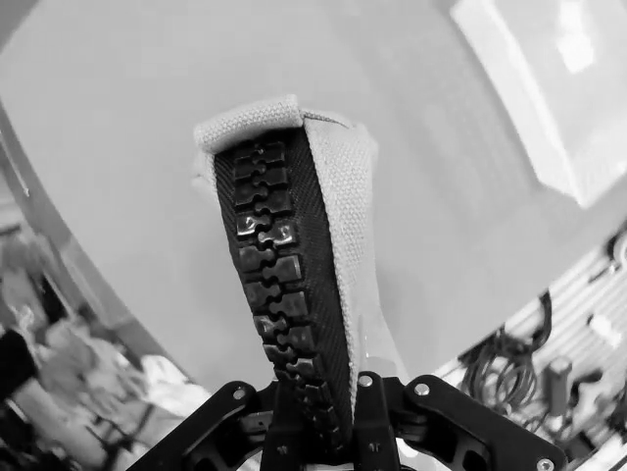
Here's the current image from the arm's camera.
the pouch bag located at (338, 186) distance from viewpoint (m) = 0.087
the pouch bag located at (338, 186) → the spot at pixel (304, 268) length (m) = 0.024
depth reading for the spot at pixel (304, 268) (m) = 0.075
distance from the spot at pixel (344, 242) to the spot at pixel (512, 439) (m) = 0.070
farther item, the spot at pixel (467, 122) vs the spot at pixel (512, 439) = spot at pixel (467, 122)
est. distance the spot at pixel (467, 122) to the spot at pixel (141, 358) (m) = 1.500
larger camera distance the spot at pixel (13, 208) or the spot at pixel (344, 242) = spot at pixel (13, 208)
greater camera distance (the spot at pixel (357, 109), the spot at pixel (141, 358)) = spot at pixel (141, 358)
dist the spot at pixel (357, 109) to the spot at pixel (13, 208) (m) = 1.618
